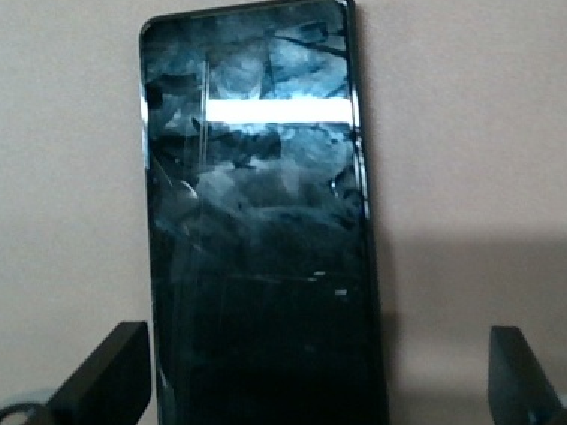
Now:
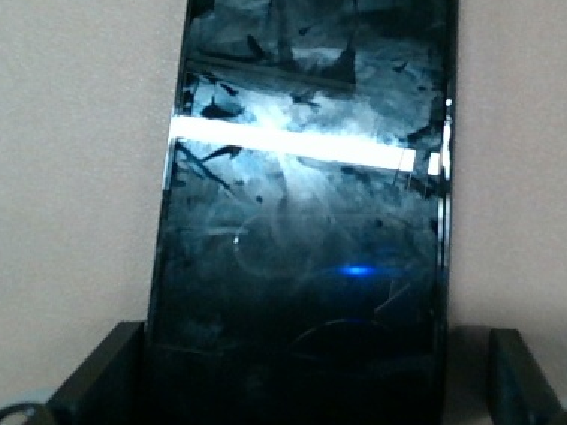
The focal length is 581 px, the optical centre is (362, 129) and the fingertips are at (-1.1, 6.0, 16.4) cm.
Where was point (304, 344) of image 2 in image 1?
[274, 355]
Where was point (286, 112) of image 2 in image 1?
[231, 176]
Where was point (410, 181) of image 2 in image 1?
[335, 219]
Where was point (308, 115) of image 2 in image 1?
[248, 176]
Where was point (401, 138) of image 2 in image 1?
[323, 184]
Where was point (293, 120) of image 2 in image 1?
[237, 182]
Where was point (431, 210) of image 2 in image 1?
[354, 240]
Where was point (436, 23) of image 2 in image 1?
[339, 83]
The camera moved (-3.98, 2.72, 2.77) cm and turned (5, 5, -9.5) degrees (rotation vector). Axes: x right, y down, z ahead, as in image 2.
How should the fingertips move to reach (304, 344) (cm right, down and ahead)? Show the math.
Match in image 1: (274, 355)
Lens distortion: small
Corrected for the turn = (274, 355) rotated by (-5, -5, 9.5) degrees = (174, 397)
Disparity in x = 174 - 304 = -130 px
Pixels from centre = 174 - 362 = -188 px
Depth = (focal length * move right - pixels from centre * move ahead) / disparity = (581 * (-3.98) - (-188) * 2.77) / (-130) = (-2312.38 - (-520.76)) / (-130) = -1791.62 / (-130) = 13.8 cm
Right of the camera = (x - centre x) * depth / focal length = (304 - 362) * 13.8 / 581 = -1.4 cm
Down from the camera = (y - centre y) * depth / focal length = (344 - 129) * 13.8 / 581 = 5.1 cm
From the fingertips = (right, down, depth) - fingertips = (-1.4, 5.1, 13.8) - (-1.1, 6.0, 16.4) = (-0.3, -0.9, -2.6) cm
Between the fingers? maybe
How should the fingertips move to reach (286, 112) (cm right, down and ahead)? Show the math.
Match in image 1: (231, 176)
Lens distortion: small
Corrected for the turn = (231, 176) rotated by (-5, -5, 9.5) degrees = (165, 202)
Disparity in x = 165 - 286 = -121 px
Pixels from centre = 165 - 362 = -197 px
Depth = (focal length * move right - pixels from centre * move ahead) / disparity = (581 * (-3.98) - (-197) * 2.77) / (-121) = (-2312.38 - (-545.69)) / (-121) = -1766.69 / (-121) = 14.6 cm
Right of the camera = (x - centre x) * depth / focal length = (286 - 362) * 14.6 / 581 = -1.9 cm
Down from the camera = (y - centre y) * depth / focal length = (112 - 129) * 14.6 / 581 = -0.4 cm
From the fingertips = (right, down, depth) - fingertips = (-1.9, -0.4, 14.6) - (-1.1, 6.0, 16.4) = (-0.8, -6.4, -1.8) cm
Between the fingers? no
